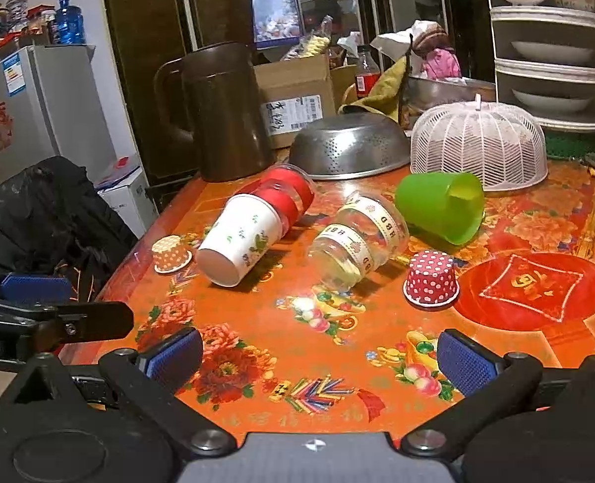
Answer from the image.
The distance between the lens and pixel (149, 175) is 53.1 inches.
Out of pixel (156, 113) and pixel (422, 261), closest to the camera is pixel (422, 261).
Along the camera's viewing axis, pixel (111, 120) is 67.1 inches out.
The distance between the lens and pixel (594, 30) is 15.2 inches.
